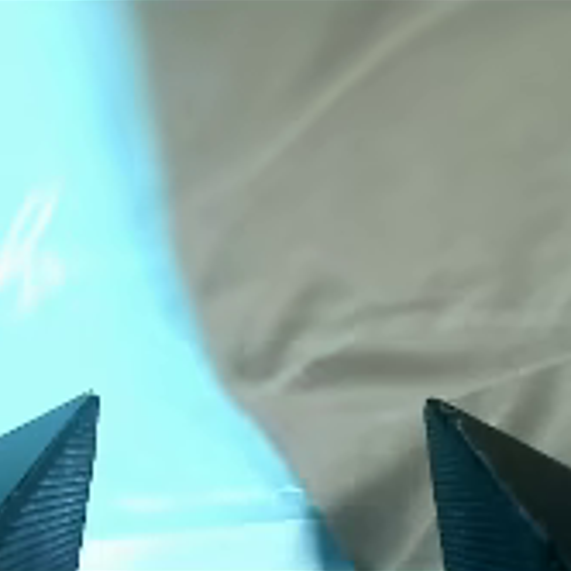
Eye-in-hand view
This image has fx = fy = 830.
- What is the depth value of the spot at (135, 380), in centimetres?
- 28 centimetres or so.
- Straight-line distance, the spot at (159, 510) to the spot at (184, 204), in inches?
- Around 5 inches.
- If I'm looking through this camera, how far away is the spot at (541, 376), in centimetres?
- The depth is 35 centimetres.
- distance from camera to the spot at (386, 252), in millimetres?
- 286 millimetres or so.
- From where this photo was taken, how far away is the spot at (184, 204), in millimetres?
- The camera is 247 millimetres from the spot at (184, 204).
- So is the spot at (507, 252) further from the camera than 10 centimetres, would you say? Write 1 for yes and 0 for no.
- 1
